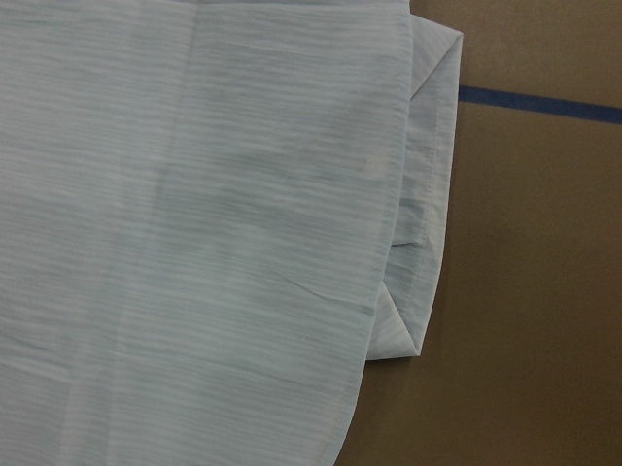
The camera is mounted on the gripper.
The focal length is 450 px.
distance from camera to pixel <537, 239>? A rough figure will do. approximately 27 centimetres
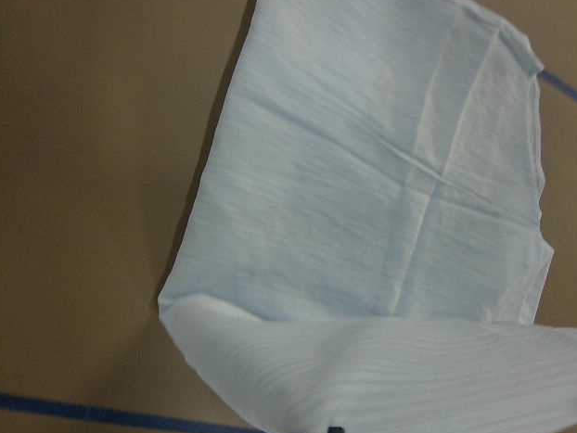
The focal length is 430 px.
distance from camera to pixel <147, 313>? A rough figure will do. approximately 31 centimetres
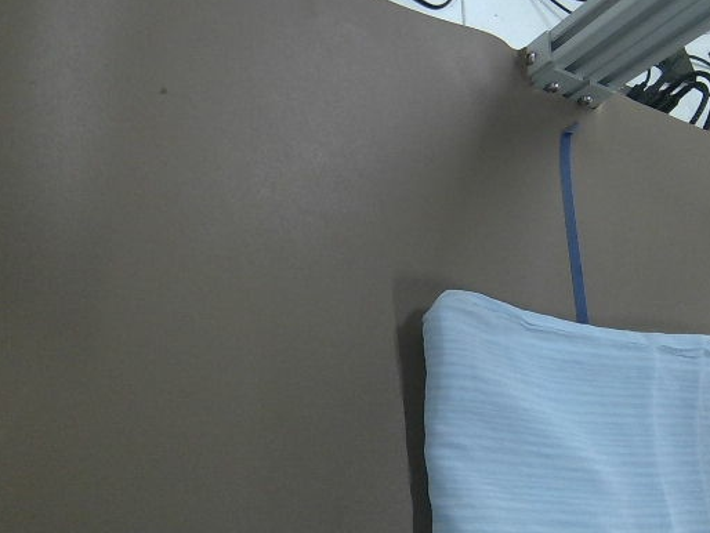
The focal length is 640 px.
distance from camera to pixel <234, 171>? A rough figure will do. approximately 33 centimetres
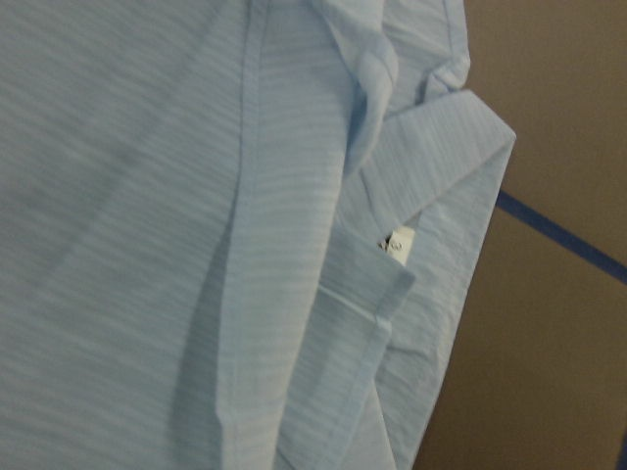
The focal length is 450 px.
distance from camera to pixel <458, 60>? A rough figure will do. approximately 26 centimetres
